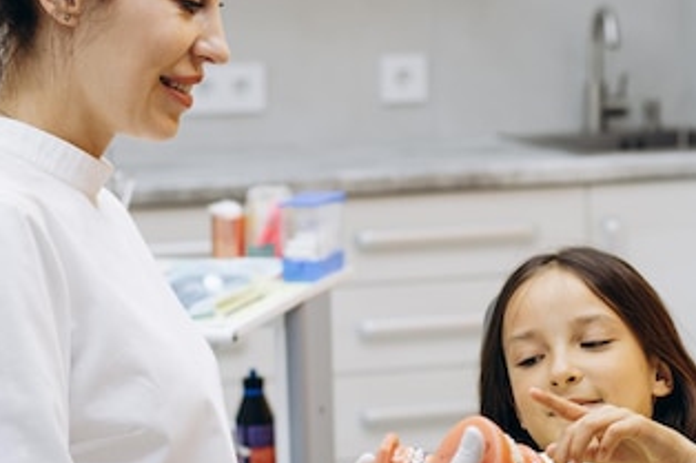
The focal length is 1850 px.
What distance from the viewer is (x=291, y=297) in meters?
2.59

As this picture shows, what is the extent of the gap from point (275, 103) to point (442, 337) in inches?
32.0

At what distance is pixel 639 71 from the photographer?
454cm

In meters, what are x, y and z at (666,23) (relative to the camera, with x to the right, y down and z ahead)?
(0.78, -0.51, 4.52)

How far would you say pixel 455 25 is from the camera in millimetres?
4403

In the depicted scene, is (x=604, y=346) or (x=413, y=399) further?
(x=413, y=399)

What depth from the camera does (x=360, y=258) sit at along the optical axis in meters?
3.78

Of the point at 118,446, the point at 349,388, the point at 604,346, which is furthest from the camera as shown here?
the point at 349,388

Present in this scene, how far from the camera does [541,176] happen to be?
12.5 ft

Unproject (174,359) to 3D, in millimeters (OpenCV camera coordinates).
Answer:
(-141, 104, 1509)

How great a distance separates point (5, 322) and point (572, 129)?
10.7ft

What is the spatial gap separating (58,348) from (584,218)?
8.36ft

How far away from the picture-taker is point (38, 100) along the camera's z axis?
5.07 ft

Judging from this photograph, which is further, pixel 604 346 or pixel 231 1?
pixel 231 1

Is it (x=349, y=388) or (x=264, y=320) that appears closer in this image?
(x=264, y=320)

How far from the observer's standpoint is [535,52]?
446 centimetres

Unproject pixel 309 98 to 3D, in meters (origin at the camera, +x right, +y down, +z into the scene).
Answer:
(-0.09, -0.31, 4.35)

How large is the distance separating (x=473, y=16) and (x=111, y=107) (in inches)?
116

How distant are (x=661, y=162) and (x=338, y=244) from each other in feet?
3.87

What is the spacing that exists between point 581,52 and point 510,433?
2368mm

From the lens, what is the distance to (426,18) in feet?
14.4

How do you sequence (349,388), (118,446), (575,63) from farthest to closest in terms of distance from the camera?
1. (575,63)
2. (349,388)
3. (118,446)

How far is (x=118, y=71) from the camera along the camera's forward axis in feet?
5.02
